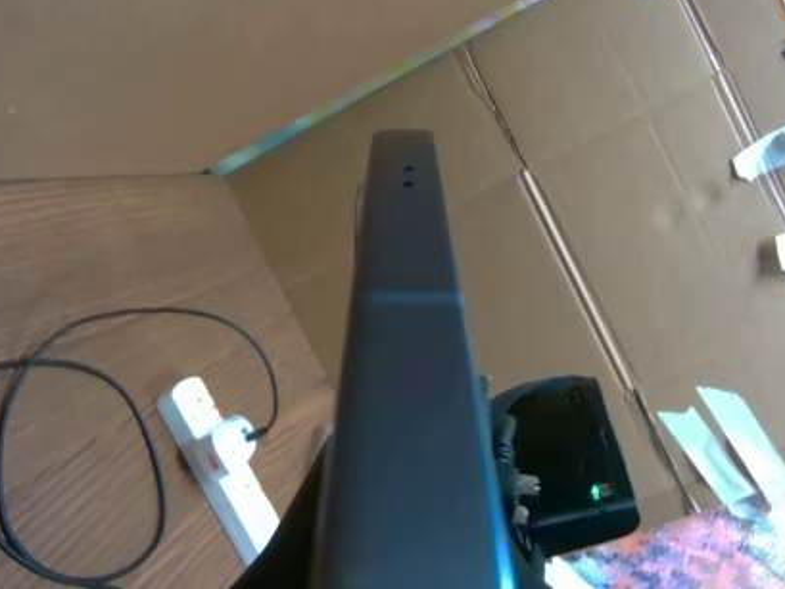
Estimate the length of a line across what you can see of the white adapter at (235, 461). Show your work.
True size ≈ 6.4 cm
Edge pixels: (200, 481), (255, 450)
Size in the image = √((255 - 200)² + (481 - 450)²) = 63 px
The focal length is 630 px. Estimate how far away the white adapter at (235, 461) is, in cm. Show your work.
Depth = focal length × true size / size in the image = 630 × 6.4 / 63 = 64.0 cm
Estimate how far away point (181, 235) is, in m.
0.84
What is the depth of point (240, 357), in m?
0.84
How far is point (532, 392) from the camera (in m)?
0.28
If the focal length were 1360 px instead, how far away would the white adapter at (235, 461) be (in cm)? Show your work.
Depth = focal length × true size / size in the image = 1360 × 6.4 / 63 = 138.2 cm
